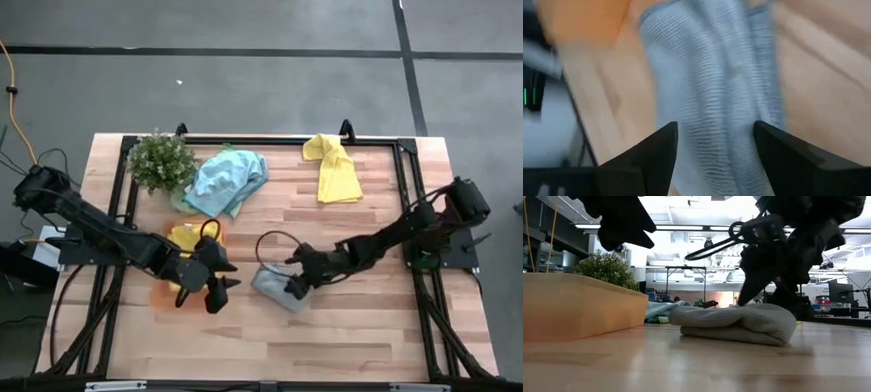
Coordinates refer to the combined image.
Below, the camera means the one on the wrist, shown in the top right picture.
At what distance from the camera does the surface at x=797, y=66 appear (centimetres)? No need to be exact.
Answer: 10 centimetres or so.
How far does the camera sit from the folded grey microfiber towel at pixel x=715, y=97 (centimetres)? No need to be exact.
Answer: 13 centimetres from the camera.
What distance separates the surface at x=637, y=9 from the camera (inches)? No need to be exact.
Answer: 8 inches or so.
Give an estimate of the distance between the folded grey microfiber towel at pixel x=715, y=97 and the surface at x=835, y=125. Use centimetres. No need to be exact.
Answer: About 7 centimetres, straight-line.
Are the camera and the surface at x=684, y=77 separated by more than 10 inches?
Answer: no
